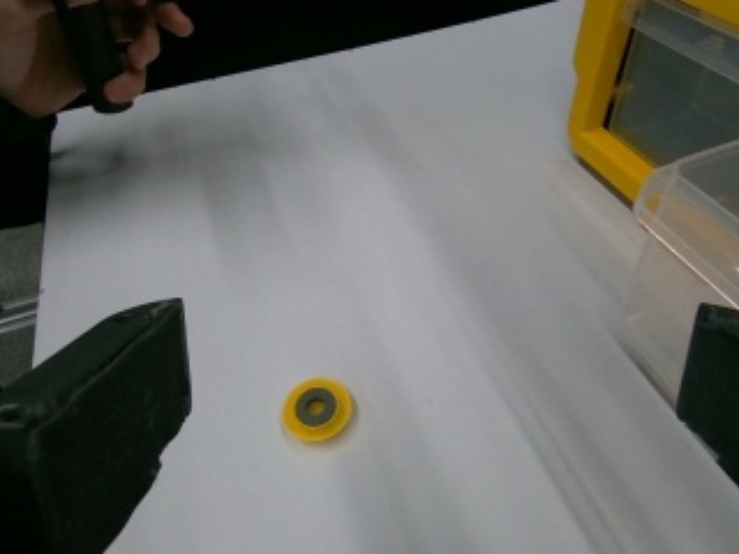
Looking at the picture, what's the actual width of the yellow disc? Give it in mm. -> The real width of the yellow disc is roughly 28 millimeters.
